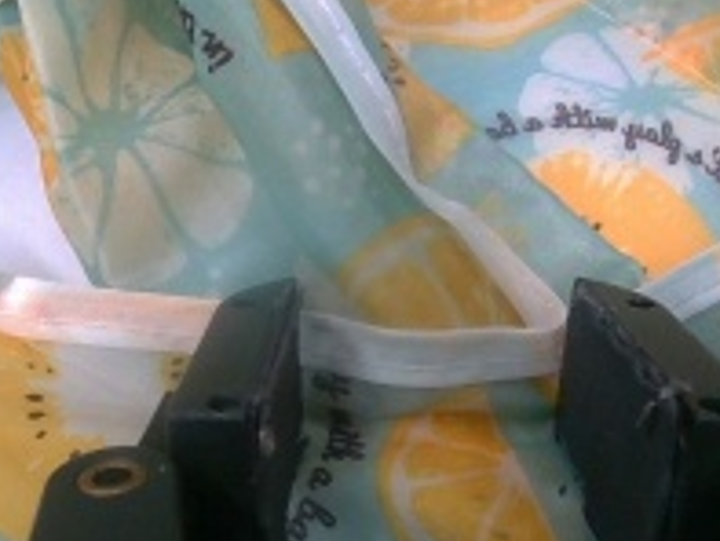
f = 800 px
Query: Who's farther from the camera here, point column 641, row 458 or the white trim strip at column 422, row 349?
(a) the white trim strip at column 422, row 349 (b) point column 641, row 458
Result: a
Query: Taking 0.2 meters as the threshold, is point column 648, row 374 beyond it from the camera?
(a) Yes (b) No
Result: b
